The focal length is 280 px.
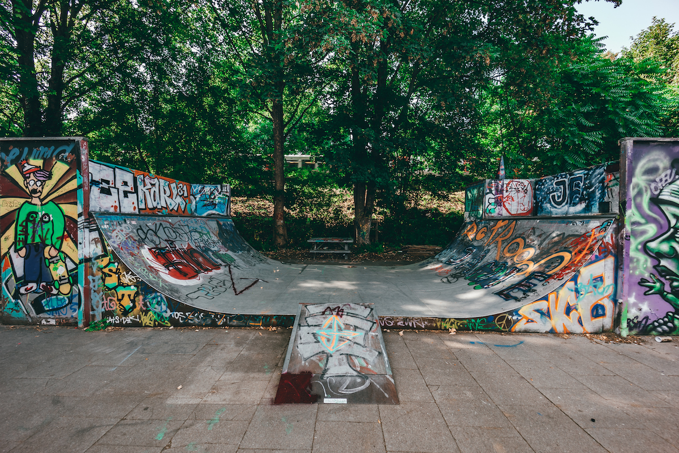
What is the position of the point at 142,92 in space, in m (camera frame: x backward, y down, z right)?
(-11.23, -5.49, -8.05)

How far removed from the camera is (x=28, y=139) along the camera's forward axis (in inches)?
191

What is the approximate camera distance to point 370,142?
11156mm

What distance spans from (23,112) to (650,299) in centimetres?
2002

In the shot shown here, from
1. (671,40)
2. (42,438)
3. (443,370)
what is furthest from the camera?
(671,40)

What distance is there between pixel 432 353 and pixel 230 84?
1293cm

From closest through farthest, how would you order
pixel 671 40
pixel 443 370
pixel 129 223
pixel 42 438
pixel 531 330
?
1. pixel 42 438
2. pixel 443 370
3. pixel 531 330
4. pixel 129 223
5. pixel 671 40

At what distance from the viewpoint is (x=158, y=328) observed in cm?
480

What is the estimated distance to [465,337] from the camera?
4.52 m

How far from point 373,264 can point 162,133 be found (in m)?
10.5

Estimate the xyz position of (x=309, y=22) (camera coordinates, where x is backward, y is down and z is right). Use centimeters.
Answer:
(-820, -608, -89)

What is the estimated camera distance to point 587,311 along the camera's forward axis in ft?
15.3

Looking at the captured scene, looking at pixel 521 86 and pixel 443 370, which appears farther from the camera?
pixel 521 86

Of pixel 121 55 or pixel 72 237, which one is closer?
pixel 72 237

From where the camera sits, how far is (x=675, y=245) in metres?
4.55

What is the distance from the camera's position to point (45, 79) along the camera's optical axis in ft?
33.9

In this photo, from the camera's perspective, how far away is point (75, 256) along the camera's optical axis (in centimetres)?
485

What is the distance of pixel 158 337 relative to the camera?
4426mm

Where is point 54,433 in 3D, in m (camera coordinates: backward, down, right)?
(-2.46, 1.85, -2.55)

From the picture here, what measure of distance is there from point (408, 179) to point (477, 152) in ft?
11.3

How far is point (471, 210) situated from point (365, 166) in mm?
4622

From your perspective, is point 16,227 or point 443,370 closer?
point 443,370

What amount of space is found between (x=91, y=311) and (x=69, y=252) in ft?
3.64
